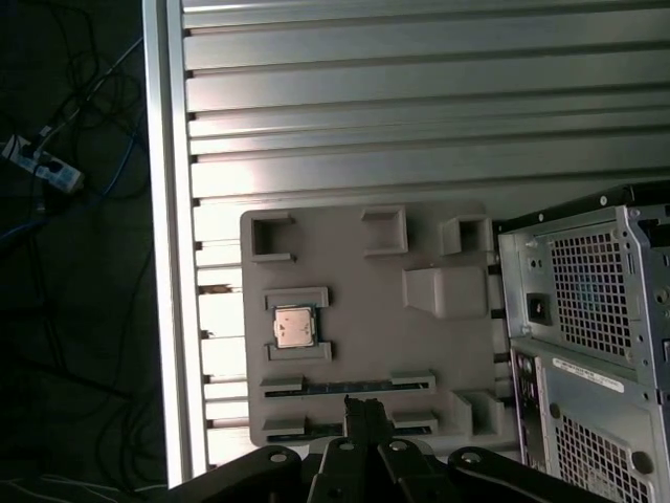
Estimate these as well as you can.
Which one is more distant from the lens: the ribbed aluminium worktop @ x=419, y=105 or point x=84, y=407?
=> Point x=84, y=407 lies farther out.
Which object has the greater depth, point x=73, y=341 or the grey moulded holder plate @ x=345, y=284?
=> Farther: point x=73, y=341
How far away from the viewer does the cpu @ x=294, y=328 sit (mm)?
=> 351 millimetres or so.
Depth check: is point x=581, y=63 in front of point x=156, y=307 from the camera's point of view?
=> yes
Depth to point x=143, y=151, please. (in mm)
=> I'd estimate 1211 millimetres.
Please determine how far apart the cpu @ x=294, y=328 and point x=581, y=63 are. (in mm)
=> My estimate is 360 millimetres.
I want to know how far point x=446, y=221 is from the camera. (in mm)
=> Depth: 370 millimetres.
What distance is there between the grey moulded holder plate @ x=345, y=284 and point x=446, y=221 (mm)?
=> Roughly 106 millimetres.
